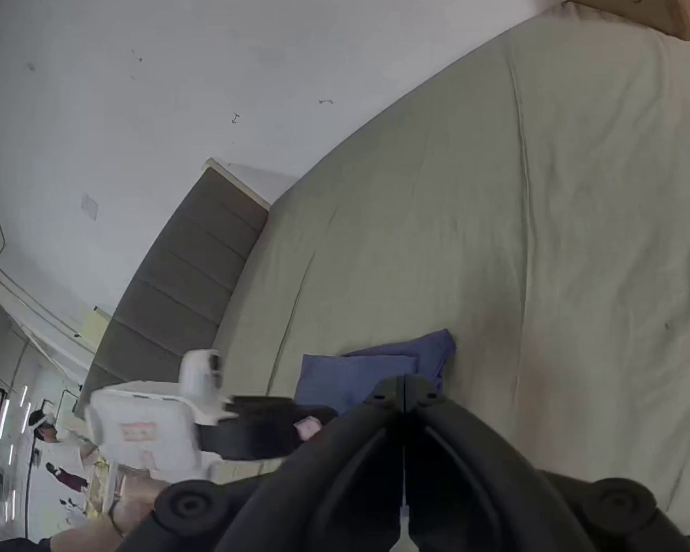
Input: distance from camera to the surface at (544, 138) in cm? Leave out the unit.
Output: 35
Input: Check: the surface at (586, 371) nearer than 30 centimetres to camera?
Output: Yes.
Input: Which is the more distant of the surface at (588, 328) and the surface at (265, 22)?
Output: surface at (265, 22)
Input: Find the distance between the surface at (206, 274) and the camera. (in cm) Leave out the unit.
Output: 109
Input: How much deeper does the surface at (334, 136) sit in the image than the surface at (350, 363) in cm? Leave out the unit.
Output: 74
Input: I want to know how far the surface at (350, 363) is from the surface at (334, 136). (in cm) Leave out the unit.
Output: 100
